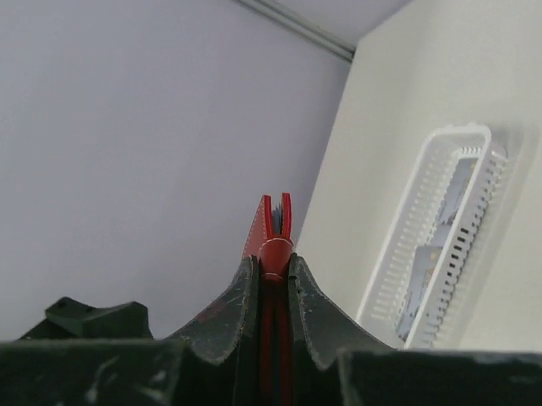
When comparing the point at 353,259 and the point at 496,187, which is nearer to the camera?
the point at 496,187

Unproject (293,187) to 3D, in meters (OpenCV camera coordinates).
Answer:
(0.054, -0.036, 0.928)

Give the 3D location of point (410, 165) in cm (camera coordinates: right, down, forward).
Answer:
(20.4, -5.5, 56.5)

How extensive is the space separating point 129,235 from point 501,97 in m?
0.691

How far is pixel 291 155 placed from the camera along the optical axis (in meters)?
0.929

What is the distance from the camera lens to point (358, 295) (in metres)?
0.574

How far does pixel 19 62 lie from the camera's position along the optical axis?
753mm

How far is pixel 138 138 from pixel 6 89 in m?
0.243

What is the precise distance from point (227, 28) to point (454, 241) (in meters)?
0.712

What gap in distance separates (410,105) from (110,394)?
65.5 cm

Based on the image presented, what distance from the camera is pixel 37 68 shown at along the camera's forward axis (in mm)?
762

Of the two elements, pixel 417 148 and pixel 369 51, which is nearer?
pixel 417 148

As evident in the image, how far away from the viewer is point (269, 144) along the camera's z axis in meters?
0.912

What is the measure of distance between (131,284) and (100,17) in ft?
1.776

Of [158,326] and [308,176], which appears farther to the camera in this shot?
[308,176]

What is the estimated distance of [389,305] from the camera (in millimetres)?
491

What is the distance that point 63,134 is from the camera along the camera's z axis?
2.539 feet

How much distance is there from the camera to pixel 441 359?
0.032 metres

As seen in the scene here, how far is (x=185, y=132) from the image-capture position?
0.851m

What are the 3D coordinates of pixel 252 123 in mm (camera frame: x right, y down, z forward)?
(-41, -181, 900)

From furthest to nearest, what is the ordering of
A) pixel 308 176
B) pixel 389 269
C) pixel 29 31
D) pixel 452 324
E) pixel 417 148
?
pixel 308 176 > pixel 29 31 > pixel 417 148 > pixel 389 269 > pixel 452 324

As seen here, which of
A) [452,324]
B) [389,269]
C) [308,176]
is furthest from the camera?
[308,176]

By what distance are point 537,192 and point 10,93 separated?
2.806ft
